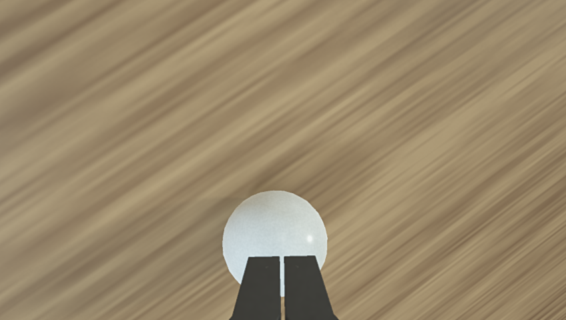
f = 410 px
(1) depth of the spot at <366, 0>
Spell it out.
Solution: sixteen centimetres
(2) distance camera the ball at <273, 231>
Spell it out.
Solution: fourteen centimetres
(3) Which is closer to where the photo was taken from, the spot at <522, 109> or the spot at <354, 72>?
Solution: the spot at <354, 72>
